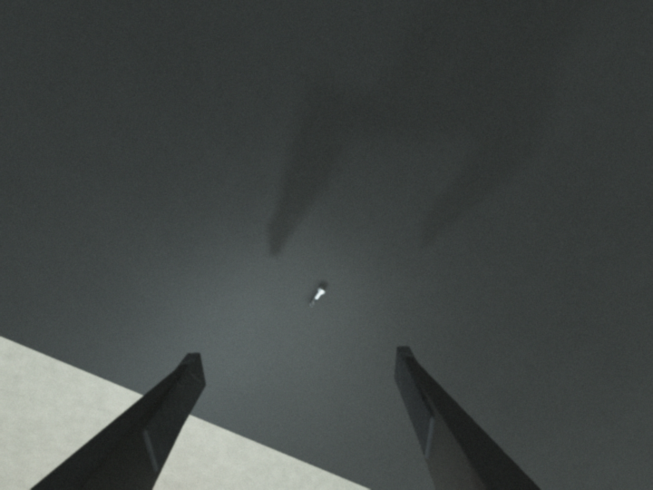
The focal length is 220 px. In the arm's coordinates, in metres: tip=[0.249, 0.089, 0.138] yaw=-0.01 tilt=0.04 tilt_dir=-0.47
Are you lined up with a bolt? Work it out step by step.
Bolt: at (316, 296)
Going straight down, the gripper lands at: (303, 301)
Error right in the picture: about 0.010 m
Error up in the picture: about 0.006 m
Picture right, in the arm's axes = (cos(yaw), sin(yaw)) = (cos(-0.01), sin(-0.01)) = (1.000, -0.010)
Picture up, in the arm's axes = (-sin(yaw), cos(yaw)) = (0.010, 1.000)
Move = error right * picture right + error up * picture up = 0.010 * (1.000, -0.010) + 0.006 * (0.010, 1.000) = (0.010, 0.006) m
Target = tip + move = (0.249, 0.089) + (0.010, 0.006) = (0.259, 0.095) m
Distance to move = sqrt(0.010^2 + 0.006^2) = 0.012 m
Lined up (within 0.02 m)? 0.012 < 0.02, so yes
